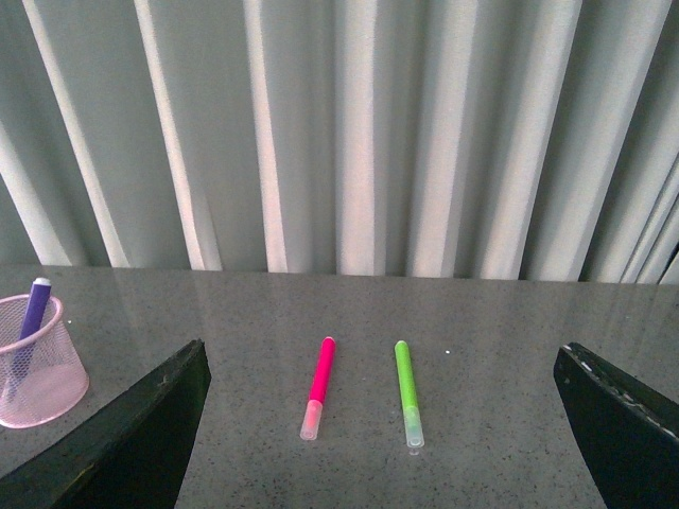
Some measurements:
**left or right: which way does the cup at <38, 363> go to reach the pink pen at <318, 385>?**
Right.

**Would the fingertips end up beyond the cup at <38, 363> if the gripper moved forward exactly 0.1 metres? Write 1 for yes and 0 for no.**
0

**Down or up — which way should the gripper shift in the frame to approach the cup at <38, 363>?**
Down.

